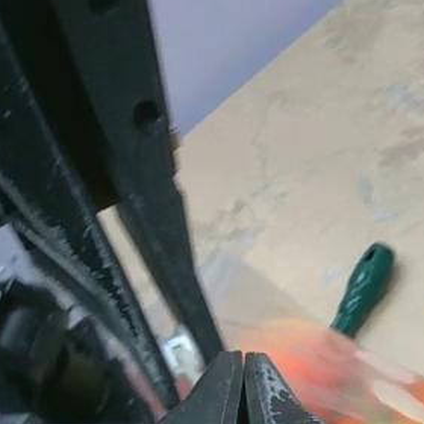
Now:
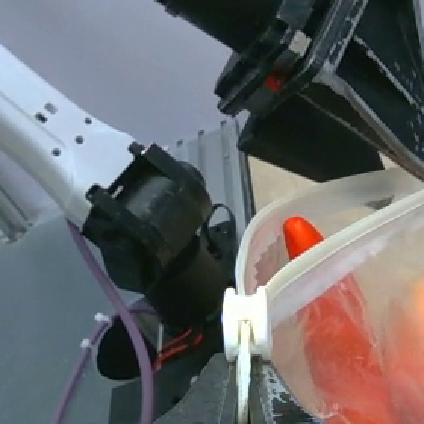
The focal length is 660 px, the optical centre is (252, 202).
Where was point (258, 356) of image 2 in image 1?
moved
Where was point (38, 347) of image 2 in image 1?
out of view
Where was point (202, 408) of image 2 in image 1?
on the gripper
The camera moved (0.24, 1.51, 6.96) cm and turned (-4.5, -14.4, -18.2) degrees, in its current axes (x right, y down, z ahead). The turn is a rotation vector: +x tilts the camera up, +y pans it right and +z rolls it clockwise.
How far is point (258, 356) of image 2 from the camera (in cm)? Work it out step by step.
Match in image 1: it moved, so can't triangulate
Depth by eye ≈ 13.2 cm
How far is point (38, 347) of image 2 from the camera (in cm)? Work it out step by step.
Match in image 1: out of view, so can't triangulate
Depth by eye ≈ 61.7 cm
